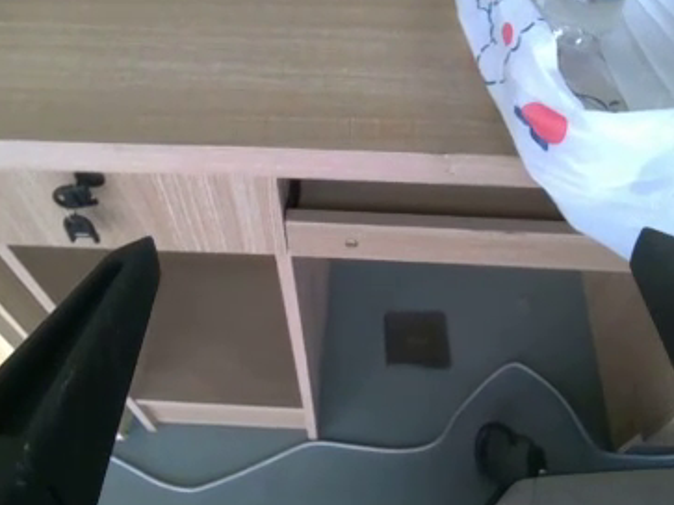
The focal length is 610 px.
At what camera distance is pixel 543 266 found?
536mm

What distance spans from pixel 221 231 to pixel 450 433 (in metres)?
0.660

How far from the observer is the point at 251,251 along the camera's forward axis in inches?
21.20

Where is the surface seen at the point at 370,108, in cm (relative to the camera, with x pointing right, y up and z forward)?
(2.4, 10.2, 44.0)

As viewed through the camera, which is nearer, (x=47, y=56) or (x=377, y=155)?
(x=377, y=155)

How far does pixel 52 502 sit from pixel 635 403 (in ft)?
3.260

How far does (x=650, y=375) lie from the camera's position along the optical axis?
881 mm

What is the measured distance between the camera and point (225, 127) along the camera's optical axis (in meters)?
0.428

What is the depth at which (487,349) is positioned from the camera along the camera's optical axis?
3.614 ft

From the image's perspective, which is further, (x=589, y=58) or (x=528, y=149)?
(x=589, y=58)

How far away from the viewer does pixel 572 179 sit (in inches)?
13.50

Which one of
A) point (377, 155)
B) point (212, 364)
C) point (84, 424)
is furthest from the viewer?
point (212, 364)

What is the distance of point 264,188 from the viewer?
47.1 centimetres

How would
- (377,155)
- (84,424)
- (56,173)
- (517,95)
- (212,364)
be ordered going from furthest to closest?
1. (212,364)
2. (56,173)
3. (377,155)
4. (517,95)
5. (84,424)

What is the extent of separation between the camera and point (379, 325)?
1130 millimetres

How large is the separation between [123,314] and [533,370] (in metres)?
1.060

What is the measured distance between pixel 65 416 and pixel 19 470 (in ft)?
0.042

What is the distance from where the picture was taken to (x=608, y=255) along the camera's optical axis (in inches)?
20.45

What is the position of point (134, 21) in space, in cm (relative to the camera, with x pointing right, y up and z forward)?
(-16.3, 18.6, 49.7)

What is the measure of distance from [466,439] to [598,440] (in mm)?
220

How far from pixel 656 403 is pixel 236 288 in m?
0.667

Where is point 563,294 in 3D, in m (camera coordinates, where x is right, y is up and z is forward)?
(0.435, -0.082, 1.169)
